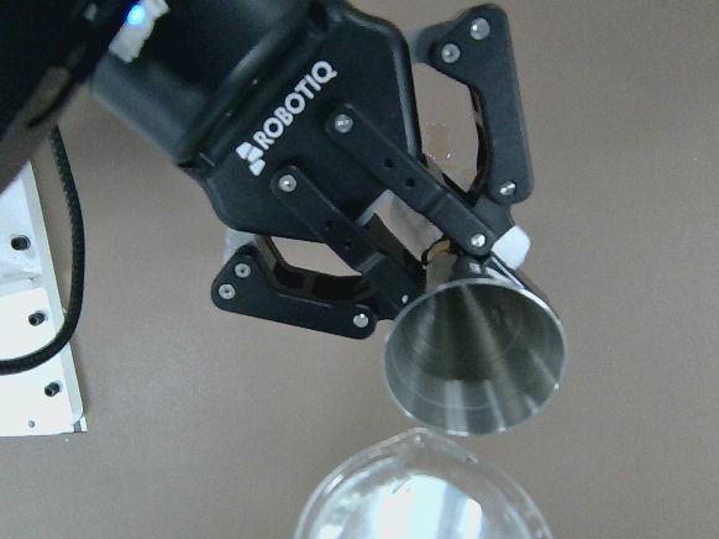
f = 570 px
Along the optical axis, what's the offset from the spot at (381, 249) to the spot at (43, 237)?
The spot at (43, 237) is farther by 26.7 centimeters.
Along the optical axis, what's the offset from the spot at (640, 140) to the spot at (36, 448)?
The spot at (36, 448) is farther by 12.0 centimeters.
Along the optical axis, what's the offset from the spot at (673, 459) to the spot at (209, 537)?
The spot at (209, 537) is farther by 7.4 centimeters.
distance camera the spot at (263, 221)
About 19.2 centimeters.
